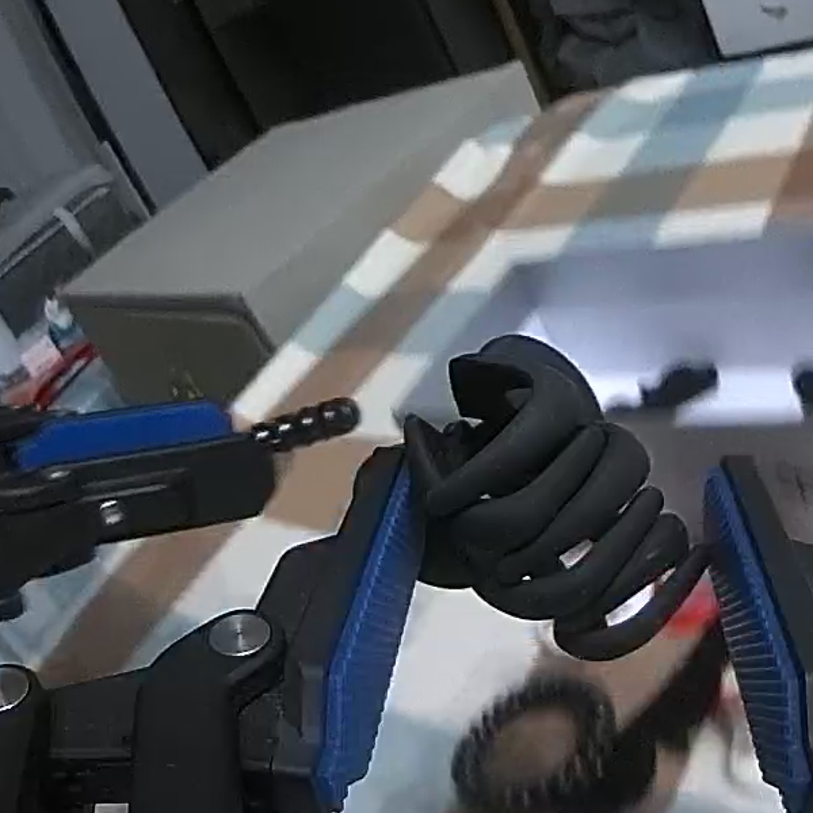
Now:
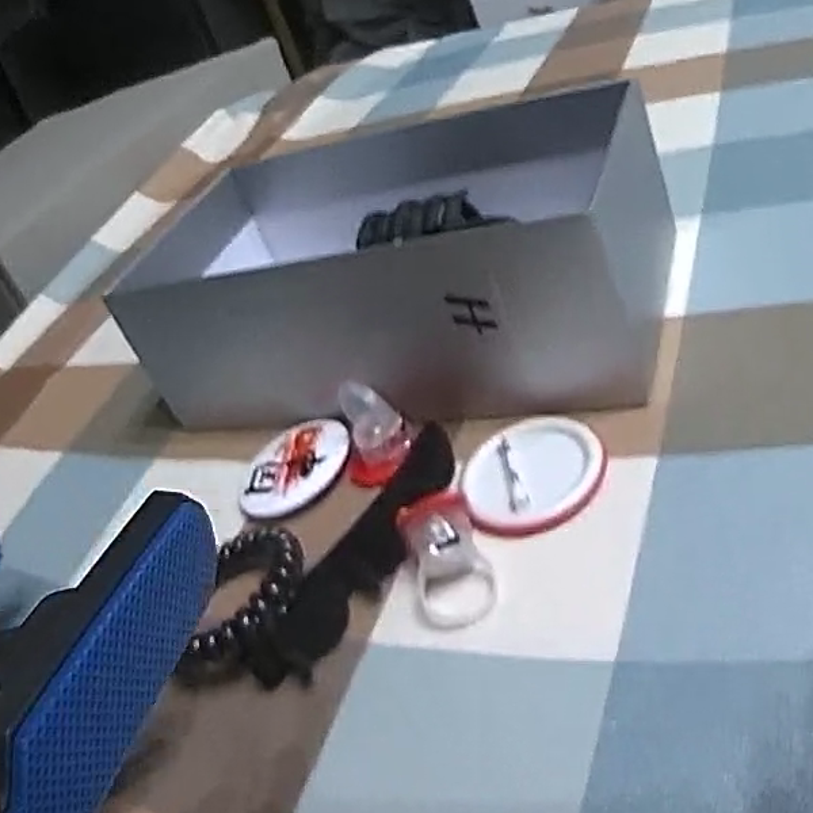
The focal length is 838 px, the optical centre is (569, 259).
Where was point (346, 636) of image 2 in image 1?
[653, 786]
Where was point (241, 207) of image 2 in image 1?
[524, 302]
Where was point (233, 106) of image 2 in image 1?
[483, 136]
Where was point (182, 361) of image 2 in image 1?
hidden
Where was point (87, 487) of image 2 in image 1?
hidden
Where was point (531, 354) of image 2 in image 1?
out of view
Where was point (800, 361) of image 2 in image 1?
out of view
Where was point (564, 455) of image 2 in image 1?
out of view
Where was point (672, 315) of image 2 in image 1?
out of view
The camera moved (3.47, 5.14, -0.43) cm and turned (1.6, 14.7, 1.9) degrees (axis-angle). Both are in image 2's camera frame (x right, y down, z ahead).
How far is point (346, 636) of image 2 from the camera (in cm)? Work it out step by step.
Same point in image 1: (653, 786)
Lens distortion: too large to triangulate
Depth by eye ≈ 19.0 cm
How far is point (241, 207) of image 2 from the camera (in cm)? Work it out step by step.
Same point in image 1: (524, 302)
Lens distortion: too large to triangulate
Depth by eye ≈ 33.9 cm
